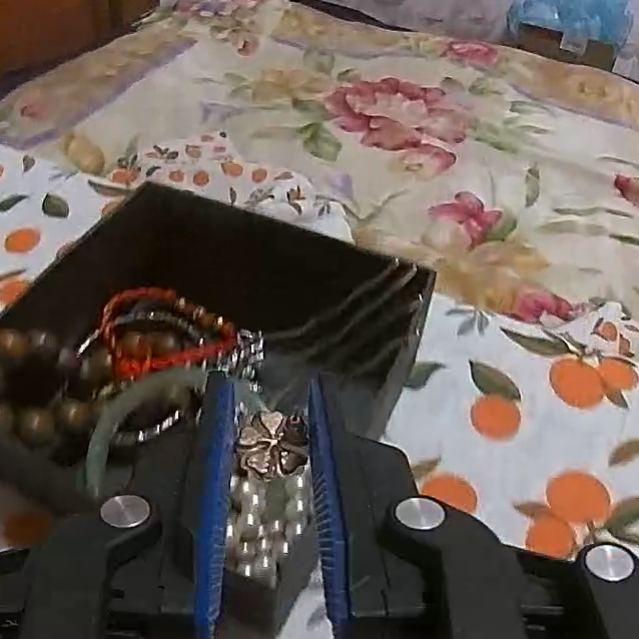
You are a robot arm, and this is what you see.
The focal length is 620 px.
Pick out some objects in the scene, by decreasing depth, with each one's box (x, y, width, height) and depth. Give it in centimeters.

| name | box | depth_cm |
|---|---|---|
| red bead bracelet | [97, 287, 140, 94] | 21.9 |
| green bangle | [84, 368, 124, 130] | 21.1 |

